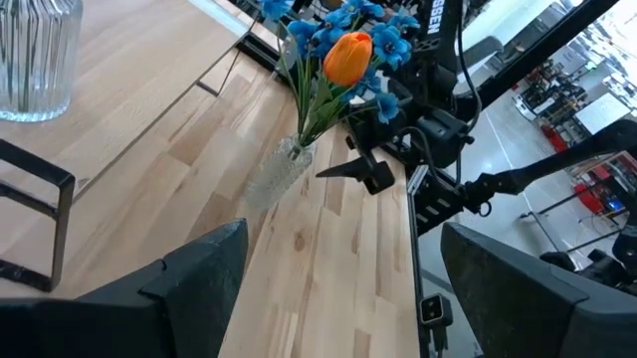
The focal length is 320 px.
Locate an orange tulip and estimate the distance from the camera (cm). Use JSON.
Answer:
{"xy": [348, 59], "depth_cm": 26.0}

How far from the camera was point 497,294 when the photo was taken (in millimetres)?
78

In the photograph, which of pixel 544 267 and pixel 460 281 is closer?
pixel 544 267

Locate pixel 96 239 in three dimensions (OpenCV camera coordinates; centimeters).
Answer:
(-24.6, 6.3, 35.0)

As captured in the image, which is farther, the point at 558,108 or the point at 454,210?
the point at 558,108

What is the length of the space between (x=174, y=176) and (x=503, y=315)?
45.1 cm

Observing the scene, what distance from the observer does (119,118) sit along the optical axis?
0.277 metres

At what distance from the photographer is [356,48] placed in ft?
0.840

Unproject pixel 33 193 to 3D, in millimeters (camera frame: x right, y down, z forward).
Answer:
(-186, 8, 206)

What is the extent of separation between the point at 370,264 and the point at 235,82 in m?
0.448

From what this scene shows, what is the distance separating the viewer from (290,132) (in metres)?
0.669

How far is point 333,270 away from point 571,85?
17.681 feet

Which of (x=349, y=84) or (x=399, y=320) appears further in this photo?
(x=399, y=320)

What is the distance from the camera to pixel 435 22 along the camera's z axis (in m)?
0.484

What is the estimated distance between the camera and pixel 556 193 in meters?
4.062

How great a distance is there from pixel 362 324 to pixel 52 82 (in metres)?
0.470

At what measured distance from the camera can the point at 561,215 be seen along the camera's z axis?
3.700 m

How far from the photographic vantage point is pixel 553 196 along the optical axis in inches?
155.76
